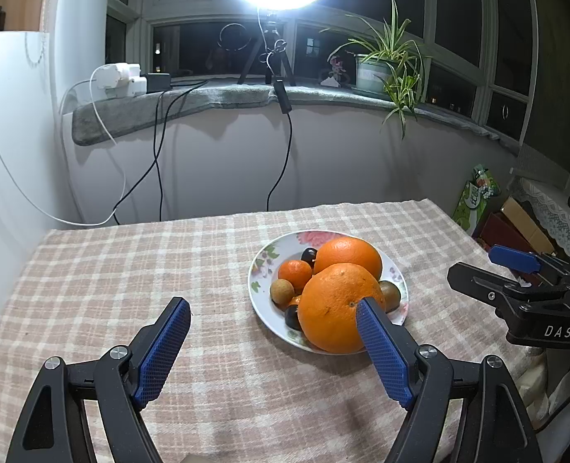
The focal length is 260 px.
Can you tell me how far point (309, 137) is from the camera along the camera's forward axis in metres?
0.529

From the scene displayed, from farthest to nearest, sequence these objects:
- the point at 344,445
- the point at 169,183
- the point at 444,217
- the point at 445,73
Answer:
the point at 445,73
the point at 169,183
the point at 444,217
the point at 344,445

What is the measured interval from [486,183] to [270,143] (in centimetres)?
72.9

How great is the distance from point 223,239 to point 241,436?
26.2cm

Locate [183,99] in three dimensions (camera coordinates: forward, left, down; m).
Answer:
(0.408, 0.188, -0.250)

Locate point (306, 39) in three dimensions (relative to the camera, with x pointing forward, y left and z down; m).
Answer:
(0.977, -0.117, -0.927)

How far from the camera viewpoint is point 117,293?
0.253 m

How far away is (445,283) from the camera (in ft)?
1.008

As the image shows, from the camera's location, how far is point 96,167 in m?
0.426

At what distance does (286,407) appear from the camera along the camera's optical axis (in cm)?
17.7

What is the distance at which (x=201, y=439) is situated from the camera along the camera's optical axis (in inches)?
5.64

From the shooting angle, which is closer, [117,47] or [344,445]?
[344,445]

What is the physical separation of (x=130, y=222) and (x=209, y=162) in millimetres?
244

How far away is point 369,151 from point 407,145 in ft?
0.411

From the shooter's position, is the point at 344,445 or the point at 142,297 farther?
the point at 142,297

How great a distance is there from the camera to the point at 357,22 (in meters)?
0.944

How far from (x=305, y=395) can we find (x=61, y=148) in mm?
614

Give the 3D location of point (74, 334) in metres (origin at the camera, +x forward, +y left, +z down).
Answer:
(0.190, 0.229, 0.114)

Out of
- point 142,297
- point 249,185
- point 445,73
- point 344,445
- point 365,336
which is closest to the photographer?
point 365,336

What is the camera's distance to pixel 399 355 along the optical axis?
0.238 feet

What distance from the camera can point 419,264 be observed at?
0.343 m

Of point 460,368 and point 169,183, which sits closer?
point 460,368

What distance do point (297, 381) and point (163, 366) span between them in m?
0.157
